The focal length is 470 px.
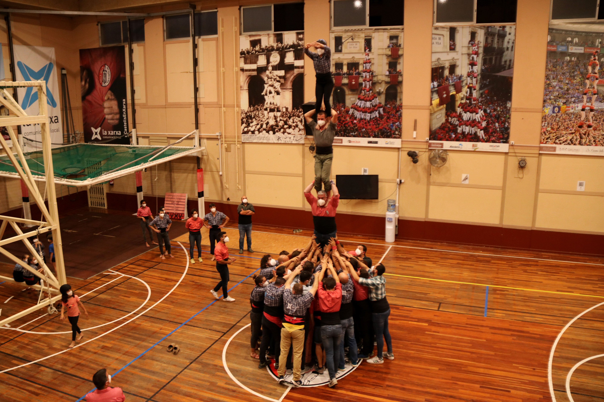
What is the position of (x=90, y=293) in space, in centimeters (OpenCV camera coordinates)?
(-526, 231, 1172)

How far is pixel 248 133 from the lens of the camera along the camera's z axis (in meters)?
17.0

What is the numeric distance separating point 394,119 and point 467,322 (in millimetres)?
7290

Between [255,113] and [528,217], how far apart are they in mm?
9588

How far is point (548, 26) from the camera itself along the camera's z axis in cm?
1333

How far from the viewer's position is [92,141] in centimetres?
1948

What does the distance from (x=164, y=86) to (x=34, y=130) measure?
5.10 metres

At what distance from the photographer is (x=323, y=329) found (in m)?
7.80

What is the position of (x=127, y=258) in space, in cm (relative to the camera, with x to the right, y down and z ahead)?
(-518, 173, 1404)

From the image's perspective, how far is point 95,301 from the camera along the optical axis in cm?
1128

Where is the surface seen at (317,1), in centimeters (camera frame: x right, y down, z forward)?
(51, -648, 1534)

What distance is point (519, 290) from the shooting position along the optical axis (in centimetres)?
1175

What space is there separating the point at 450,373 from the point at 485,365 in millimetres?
751

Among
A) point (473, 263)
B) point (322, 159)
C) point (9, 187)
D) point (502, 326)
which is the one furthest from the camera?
point (9, 187)

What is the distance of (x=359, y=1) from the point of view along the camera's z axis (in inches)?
588

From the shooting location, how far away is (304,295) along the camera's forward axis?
7695mm

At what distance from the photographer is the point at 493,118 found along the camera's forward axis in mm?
14203

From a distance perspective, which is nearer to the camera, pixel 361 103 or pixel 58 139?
pixel 361 103

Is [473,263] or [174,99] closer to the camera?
[473,263]

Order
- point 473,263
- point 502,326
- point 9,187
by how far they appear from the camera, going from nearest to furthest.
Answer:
point 502,326 → point 473,263 → point 9,187

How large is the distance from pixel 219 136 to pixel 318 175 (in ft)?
31.7

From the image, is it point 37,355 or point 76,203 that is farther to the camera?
point 76,203

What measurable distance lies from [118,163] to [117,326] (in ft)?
19.7
